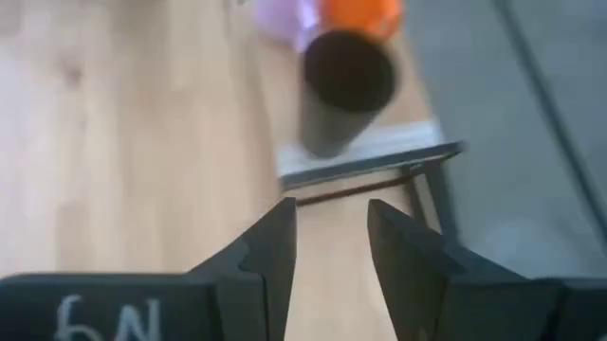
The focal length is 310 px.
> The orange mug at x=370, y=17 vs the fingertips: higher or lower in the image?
higher
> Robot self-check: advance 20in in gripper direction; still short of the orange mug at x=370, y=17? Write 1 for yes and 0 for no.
0
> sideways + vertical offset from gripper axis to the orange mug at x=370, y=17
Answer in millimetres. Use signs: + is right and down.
(64, -96)
